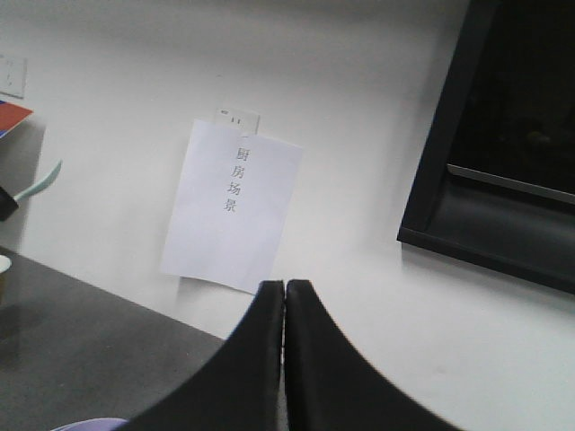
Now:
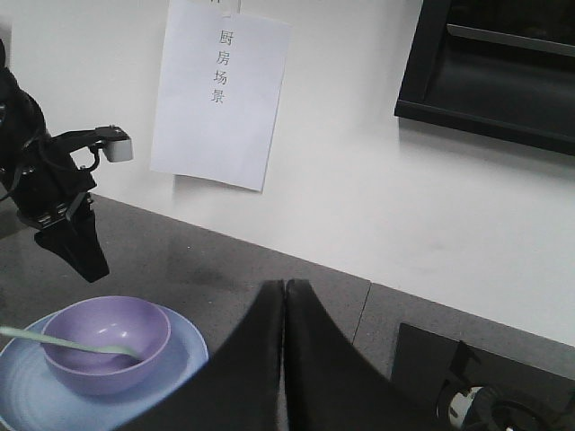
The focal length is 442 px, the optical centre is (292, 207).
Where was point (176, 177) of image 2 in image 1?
[182, 279]
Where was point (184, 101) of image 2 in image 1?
[197, 209]
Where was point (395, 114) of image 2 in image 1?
[398, 239]
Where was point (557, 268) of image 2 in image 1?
[561, 405]
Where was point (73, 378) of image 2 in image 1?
out of view
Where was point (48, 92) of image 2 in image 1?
[69, 188]
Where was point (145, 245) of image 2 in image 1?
[145, 350]
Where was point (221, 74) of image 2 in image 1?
[235, 185]
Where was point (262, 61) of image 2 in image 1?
[274, 178]
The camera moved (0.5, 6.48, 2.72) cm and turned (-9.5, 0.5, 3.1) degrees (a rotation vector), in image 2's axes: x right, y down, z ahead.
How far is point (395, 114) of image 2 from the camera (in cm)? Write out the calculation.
In image 1: (398, 239)
Lens distortion: small
With the camera's turn undone = (398, 239) rotated by (9.5, -0.5, -3.1) degrees = (394, 160)
Disparity in y = 160 - 114 = 46 px
Pixels from centre = 160 - 207 = -47 px
Depth = (focal length · move down - pixels from centre · move ahead) / disparity = (442 · 6.48 - (-47) · 2.72) / 46 = (2864.16 - (-127.84)) / 46 = 2992 / 46 = 65.0 cm
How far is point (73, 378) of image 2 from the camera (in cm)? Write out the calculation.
In image 1: out of view, so can't triangulate
Estimated depth ≈ 43.2 cm
